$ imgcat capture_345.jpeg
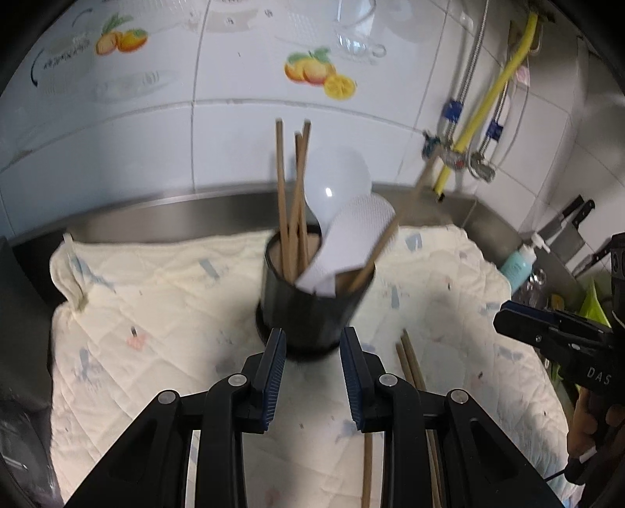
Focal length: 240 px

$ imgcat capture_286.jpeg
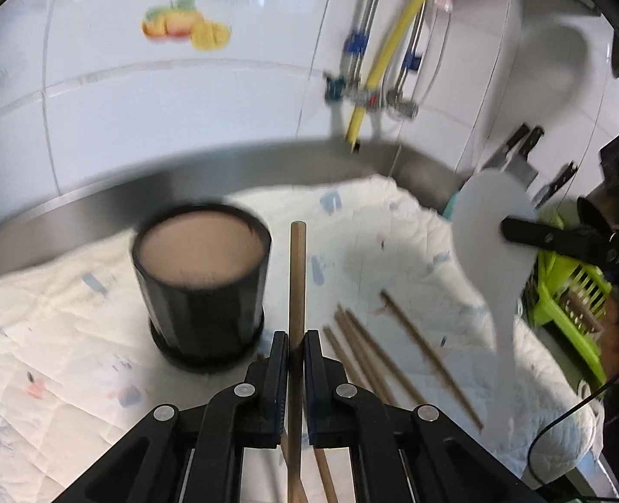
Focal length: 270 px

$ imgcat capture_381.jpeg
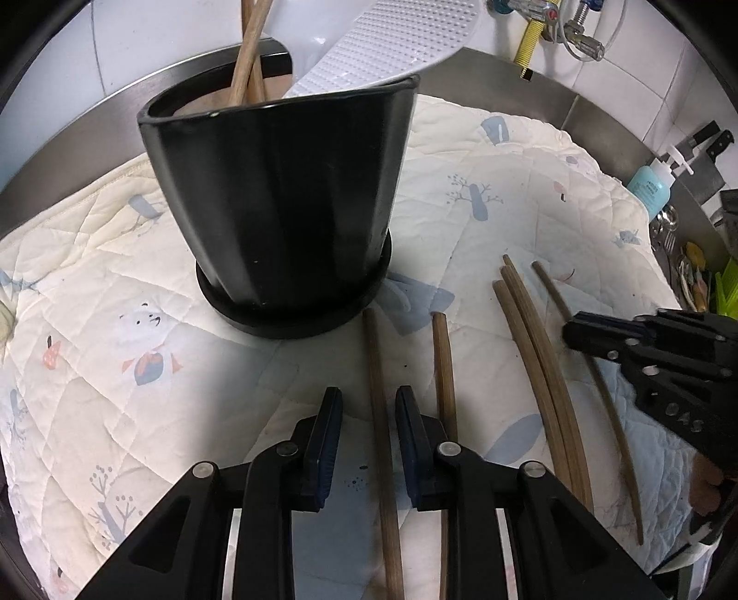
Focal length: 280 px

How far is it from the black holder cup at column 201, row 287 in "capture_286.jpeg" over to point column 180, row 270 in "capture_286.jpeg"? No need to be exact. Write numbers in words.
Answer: six centimetres
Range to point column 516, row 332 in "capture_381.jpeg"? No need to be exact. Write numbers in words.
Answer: fifteen centimetres
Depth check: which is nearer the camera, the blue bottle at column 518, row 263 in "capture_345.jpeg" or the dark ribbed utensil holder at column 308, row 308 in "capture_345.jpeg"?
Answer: the dark ribbed utensil holder
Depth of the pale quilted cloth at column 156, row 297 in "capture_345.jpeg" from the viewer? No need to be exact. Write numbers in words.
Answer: twenty-six centimetres
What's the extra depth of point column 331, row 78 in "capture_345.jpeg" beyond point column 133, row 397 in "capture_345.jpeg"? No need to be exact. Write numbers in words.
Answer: five centimetres
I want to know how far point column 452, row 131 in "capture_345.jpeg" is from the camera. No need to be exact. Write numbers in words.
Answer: thirty-one centimetres
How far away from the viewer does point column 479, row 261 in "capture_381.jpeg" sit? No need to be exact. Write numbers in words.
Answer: eighteen centimetres
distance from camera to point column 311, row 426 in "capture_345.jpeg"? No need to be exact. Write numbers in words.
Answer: twenty centimetres
